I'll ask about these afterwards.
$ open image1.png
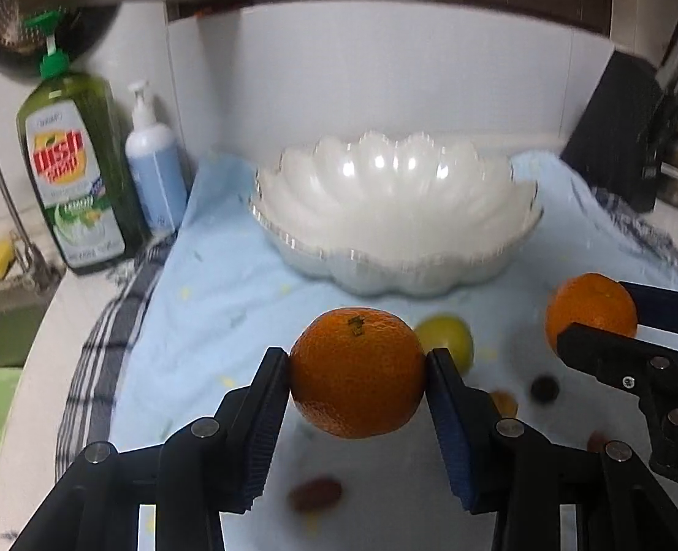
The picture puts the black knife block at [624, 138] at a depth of 384mm.
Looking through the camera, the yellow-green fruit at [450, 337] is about 232mm away.
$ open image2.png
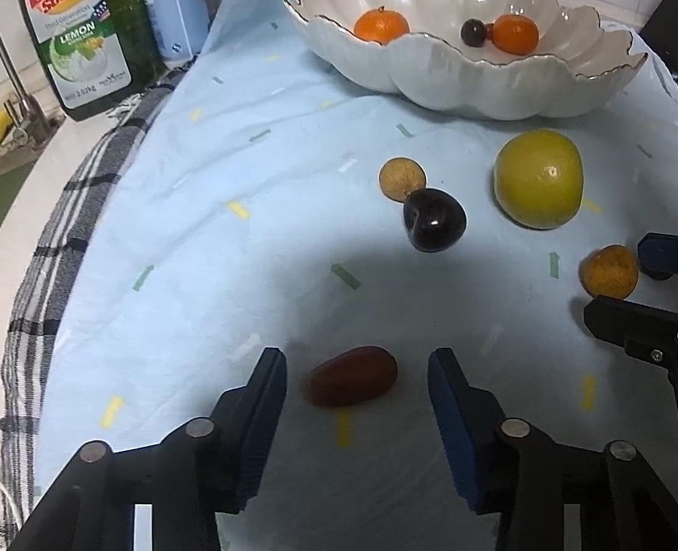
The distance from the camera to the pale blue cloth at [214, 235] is 176mm.
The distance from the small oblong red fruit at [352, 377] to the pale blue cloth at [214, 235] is 98mm.
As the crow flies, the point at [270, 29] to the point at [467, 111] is 249mm.
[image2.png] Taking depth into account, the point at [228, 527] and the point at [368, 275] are 114mm apart.
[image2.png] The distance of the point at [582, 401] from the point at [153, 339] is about 176mm.
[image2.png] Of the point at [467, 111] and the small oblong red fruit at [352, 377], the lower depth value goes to the small oblong red fruit at [352, 377].
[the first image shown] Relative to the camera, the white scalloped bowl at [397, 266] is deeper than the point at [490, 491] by 195mm.
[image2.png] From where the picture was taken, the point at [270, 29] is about 329mm away.
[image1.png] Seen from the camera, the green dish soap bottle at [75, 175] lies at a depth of 304mm.
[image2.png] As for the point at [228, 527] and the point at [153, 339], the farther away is the point at [153, 339].
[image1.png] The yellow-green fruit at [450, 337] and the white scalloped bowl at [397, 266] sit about 61mm from each other.
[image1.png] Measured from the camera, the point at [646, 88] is 317mm away.
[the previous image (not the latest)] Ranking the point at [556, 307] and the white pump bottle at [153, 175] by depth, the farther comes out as the white pump bottle at [153, 175].
